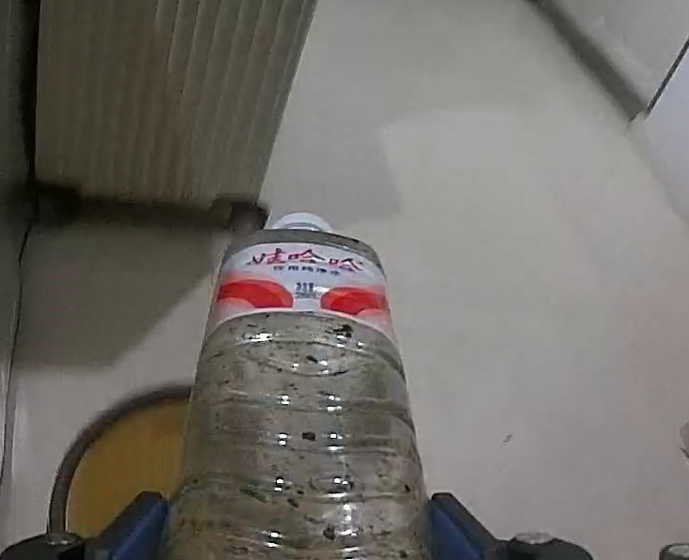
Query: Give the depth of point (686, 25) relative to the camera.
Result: 1.66 m
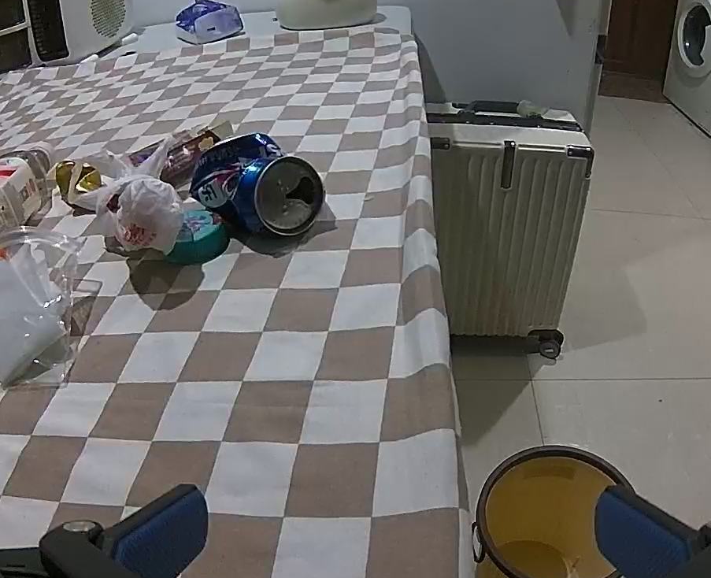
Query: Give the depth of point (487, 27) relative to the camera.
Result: 1.13 m
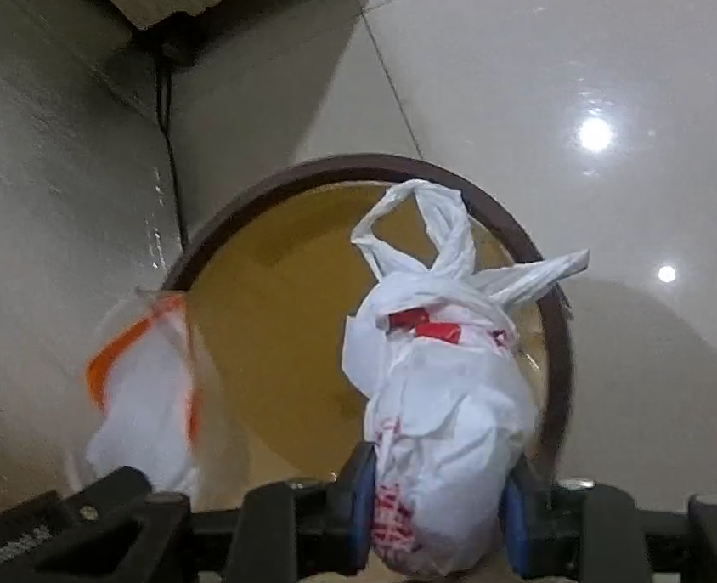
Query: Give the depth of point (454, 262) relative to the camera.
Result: 0.18 m
